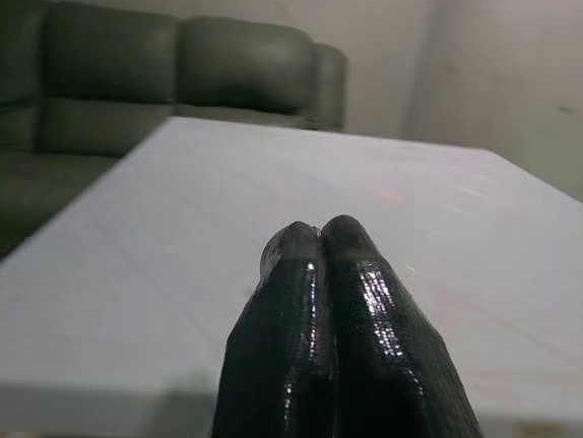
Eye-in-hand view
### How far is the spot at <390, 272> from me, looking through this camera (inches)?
Approximately 2.9 in.

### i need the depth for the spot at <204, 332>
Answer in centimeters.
That's 27.1 cm.

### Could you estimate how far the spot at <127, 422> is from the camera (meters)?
Close to 0.216 m.

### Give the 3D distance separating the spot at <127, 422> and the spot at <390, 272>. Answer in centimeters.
I get 20.1 cm.

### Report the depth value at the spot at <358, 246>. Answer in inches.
Depth: 3.2 in.

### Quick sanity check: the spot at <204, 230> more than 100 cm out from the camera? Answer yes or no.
no

